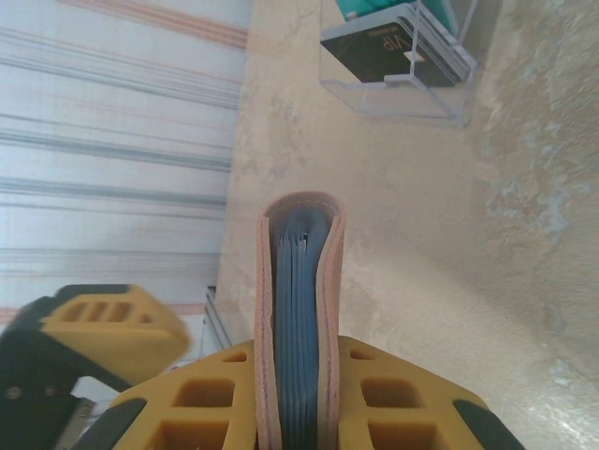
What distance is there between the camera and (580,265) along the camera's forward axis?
154 millimetres

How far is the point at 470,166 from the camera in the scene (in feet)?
0.675

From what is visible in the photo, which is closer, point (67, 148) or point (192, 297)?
point (67, 148)

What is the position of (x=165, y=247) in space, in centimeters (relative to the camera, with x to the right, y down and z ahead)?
(-25.1, 4.8, 69.9)

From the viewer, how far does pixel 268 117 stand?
494mm

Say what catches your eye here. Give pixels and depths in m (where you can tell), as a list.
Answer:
- card holder (299,272): 0.079 m
- clear stand (398,79)
- credit cards (298,310): 0.074 m

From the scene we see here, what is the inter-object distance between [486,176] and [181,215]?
1.943ft

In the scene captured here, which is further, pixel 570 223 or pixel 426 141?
pixel 426 141

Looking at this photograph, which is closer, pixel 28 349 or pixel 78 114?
pixel 28 349

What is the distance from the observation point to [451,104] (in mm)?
219

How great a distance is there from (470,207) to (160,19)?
60.1 centimetres

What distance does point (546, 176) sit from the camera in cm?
16.8

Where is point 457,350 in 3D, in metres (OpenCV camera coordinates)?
(0.090, 0.072, 0.207)

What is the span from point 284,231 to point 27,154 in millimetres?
647

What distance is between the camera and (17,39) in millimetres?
530

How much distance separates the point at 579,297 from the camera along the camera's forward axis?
154mm

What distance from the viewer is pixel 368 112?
294 millimetres
